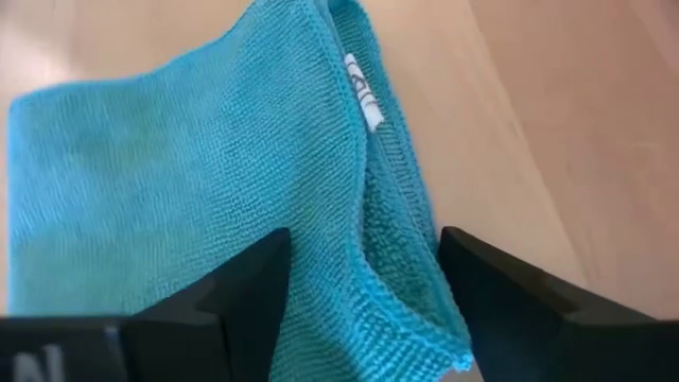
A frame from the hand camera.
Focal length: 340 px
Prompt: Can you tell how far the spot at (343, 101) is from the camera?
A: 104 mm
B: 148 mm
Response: A

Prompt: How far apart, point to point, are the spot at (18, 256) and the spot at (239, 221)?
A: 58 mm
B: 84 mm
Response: B

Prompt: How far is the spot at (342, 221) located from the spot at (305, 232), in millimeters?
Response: 13 mm

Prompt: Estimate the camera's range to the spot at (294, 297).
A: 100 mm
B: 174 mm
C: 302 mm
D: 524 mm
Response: A

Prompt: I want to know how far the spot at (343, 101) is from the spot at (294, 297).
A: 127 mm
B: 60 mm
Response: B

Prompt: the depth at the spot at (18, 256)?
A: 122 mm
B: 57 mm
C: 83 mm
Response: A

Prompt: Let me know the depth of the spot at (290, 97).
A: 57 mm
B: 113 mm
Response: B

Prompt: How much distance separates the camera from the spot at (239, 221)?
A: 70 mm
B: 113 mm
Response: B

